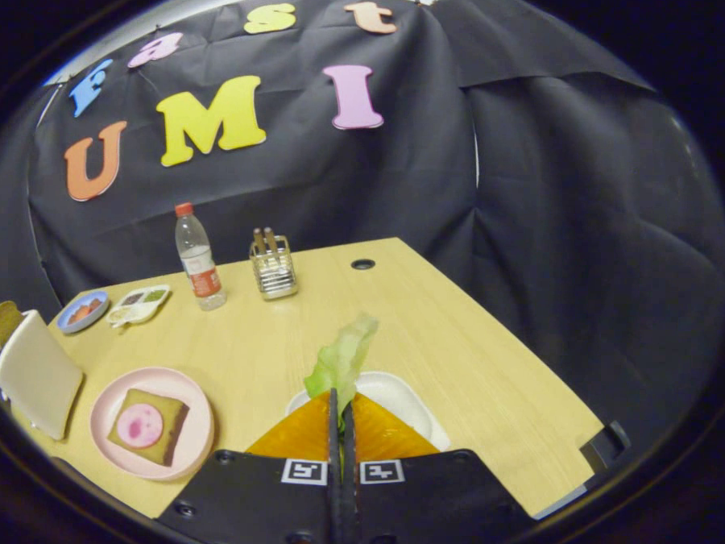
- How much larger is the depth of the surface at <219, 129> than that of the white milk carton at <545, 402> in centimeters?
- I don't see a white milk carton.
- What's the camera depth reading for the surface at <298, 204> in centimeters?
- About 77.1 cm.
- Point to the table.
- <472, 368>
